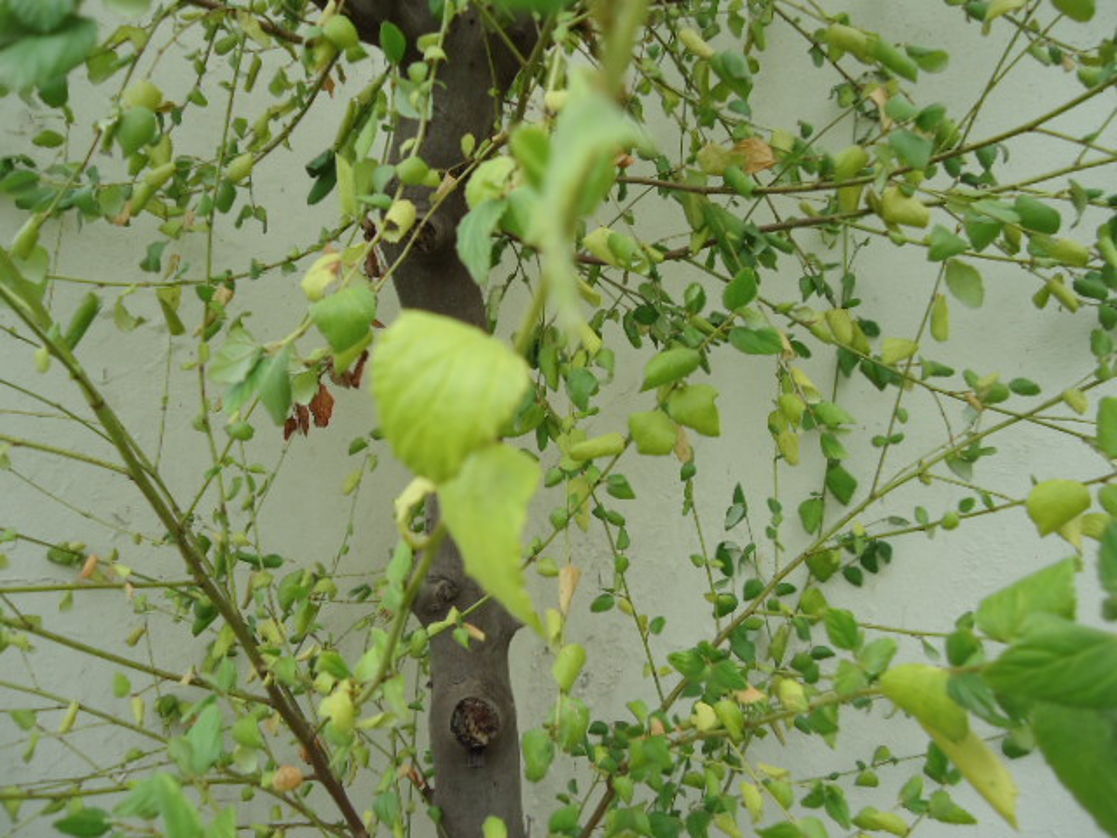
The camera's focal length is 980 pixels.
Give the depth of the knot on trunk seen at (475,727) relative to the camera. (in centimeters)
58.6 cm.

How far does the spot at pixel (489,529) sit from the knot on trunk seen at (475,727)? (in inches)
17.8 in.

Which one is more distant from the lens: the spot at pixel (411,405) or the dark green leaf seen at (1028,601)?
The dark green leaf seen at (1028,601).

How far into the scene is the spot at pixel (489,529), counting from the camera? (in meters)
0.166 m.

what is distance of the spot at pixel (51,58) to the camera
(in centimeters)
22.5 cm.

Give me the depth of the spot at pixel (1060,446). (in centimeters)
66.9 cm.

